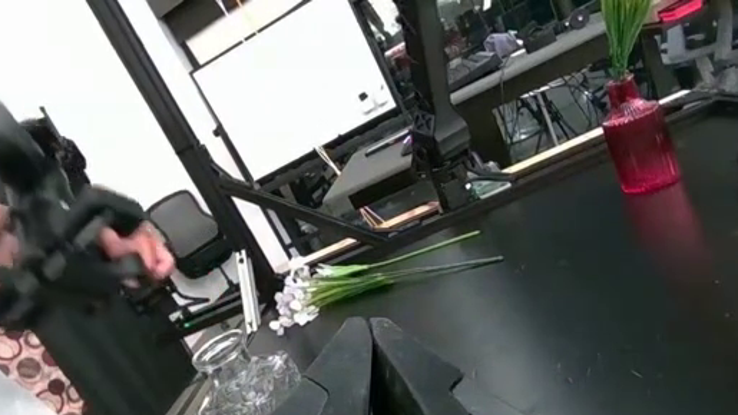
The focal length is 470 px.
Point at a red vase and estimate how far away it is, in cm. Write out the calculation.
Position in the image: (639, 142)
Opposite edges: (620, 80), (653, 190)
Size in pixels = √((653 − 620)² + (190 − 80)²) = 115 px
Actual size ≈ 12.8 cm
Depth = focal length × actual size / size in pixels = 470 × 12.8 / 115 = 52.3 cm
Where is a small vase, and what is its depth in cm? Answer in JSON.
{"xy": [254, 379], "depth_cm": 35.4}
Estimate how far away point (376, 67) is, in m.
3.21
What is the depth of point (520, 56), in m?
1.10
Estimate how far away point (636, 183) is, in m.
0.52
